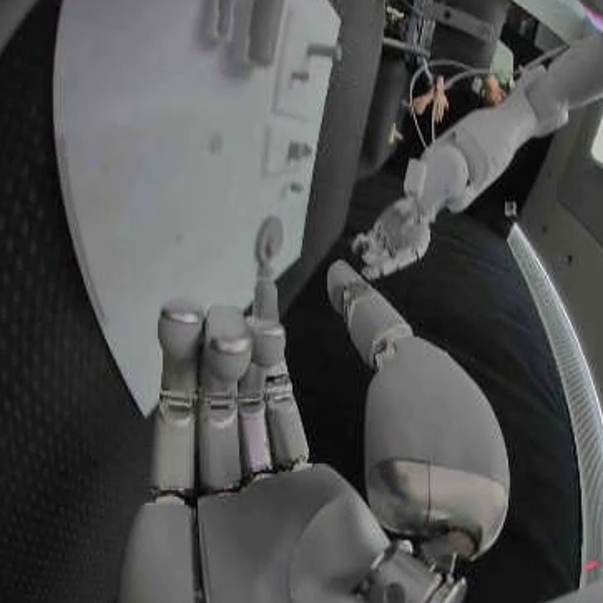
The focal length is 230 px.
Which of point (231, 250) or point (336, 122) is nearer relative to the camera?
point (231, 250)

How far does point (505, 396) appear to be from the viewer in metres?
0.908

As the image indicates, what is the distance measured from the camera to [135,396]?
17.3 centimetres

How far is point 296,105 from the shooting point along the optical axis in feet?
0.868

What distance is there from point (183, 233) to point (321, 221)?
41.1 centimetres

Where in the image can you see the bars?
(264,25)

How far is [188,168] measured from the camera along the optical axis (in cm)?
16.3

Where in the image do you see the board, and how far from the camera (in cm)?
[150,190], 13.8 cm

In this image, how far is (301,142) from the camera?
313mm

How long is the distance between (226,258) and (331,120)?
0.308 metres

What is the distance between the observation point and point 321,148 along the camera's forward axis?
1.300ft

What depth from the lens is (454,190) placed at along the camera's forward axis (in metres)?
0.312

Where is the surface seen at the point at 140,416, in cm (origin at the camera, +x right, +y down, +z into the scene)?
(-16.7, 8.8, 18.3)

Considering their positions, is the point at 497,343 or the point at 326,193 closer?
the point at 326,193

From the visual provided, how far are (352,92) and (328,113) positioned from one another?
0.141 meters

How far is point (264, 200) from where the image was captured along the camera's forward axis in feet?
0.935

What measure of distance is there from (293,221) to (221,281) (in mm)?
177

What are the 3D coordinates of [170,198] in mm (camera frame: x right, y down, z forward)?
(-103, -68, 157)

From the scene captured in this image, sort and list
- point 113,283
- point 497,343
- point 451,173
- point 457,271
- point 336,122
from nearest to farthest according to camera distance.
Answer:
point 113,283 → point 451,173 → point 336,122 → point 497,343 → point 457,271
